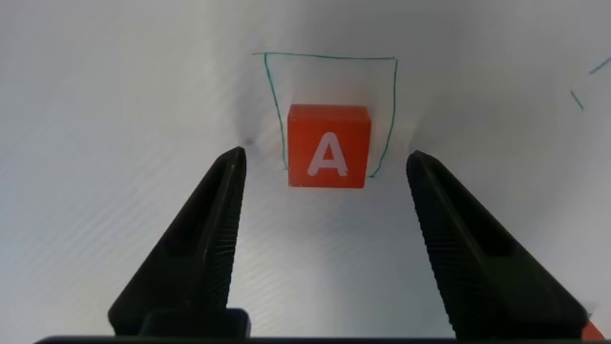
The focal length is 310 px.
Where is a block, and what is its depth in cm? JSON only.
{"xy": [328, 146], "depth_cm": 11.3}
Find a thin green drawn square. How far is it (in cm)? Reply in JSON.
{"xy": [329, 59], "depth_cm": 11.2}
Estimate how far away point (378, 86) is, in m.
0.116
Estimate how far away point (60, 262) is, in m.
0.168
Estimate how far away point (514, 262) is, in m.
0.076
